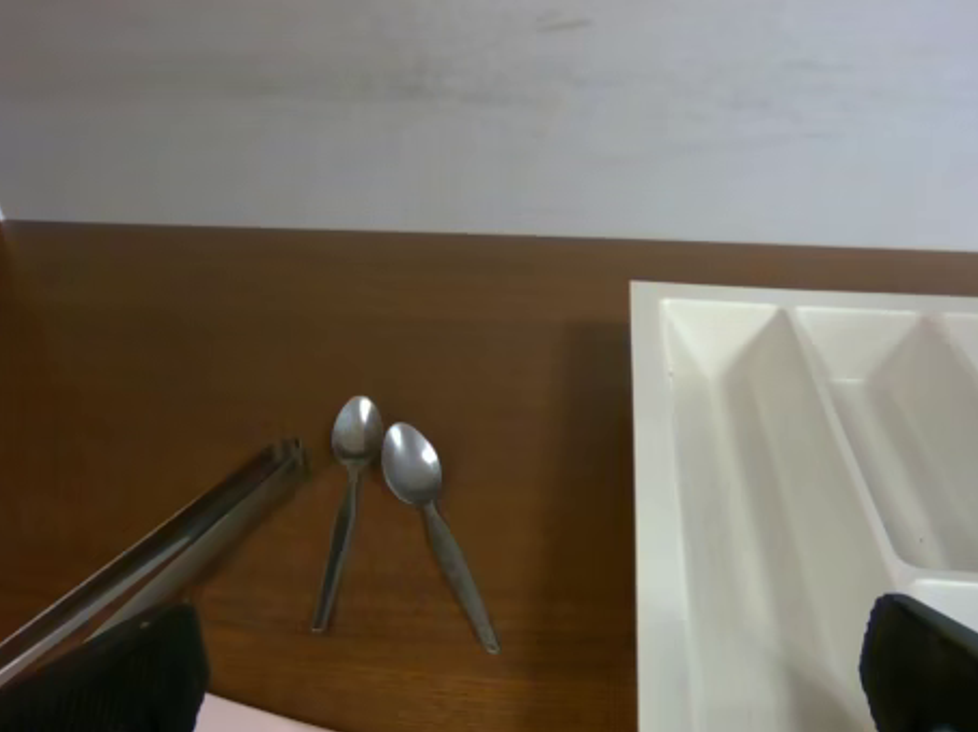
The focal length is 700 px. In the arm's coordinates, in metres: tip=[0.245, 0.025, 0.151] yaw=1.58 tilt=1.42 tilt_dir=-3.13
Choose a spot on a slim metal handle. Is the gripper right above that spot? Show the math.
Slim metal handle: pixel (446, 552)
Where the gripper would land: below the picture
Offset right in the picture ~ -0.039 m
Offset up in the picture ~ 0.163 m
Picture right, in the arm's axes = (cos(yaw), sin(yaw)) = (cos(1.58), sin(1.58)) = (-0.009, 1.000)
Picture up, in the arm's axes = (-sin(yaw), cos(yaw)) = (-1.000, -0.009)
Move = offset right * picture right + offset up * picture up = -0.039 * (-0.009, 1.000) + 0.163 * (-1.000, -0.009) = (-0.163, -0.040) m
New position = tip + move = (0.245, 0.025) + (-0.163, -0.040) = (0.082, -0.015) m
Distance to move = sqrt((-0.163)**2 + (-0.040)**2) = 0.168 m
Lined up (within 0.02 m)? 0.168 >= 0.02, so no
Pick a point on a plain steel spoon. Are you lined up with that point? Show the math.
Plain steel spoon: pixel (410, 453)
Where the gripper would land: below the picture
Offset right in the picture ~ -0.062 m
Offset up in the picture ~ 0.209 m
Picture right, in the arm's axes = (cos(yaw), sin(yaw)) = (cos(1.58), sin(1.58)) = (-0.009, 1.000)
Picture up, in the arm's axes = (-sin(yaw), cos(yaw)) = (-1.000, -0.009)
Move = offset right * picture right + offset up * picture up = -0.062 * (-0.009, 1.000) + 0.209 * (-1.000, -0.009) = (-0.208, -0.064) m
New position = tip + move = (0.245, 0.025) + (-0.208, -0.064) = (0.037, -0.039) m
Distance to move = sqrt((-0.208)**2 + (-0.064)**2) = 0.218 m
Lined up (within 0.02 m)? 0.218 >= 0.02, so no
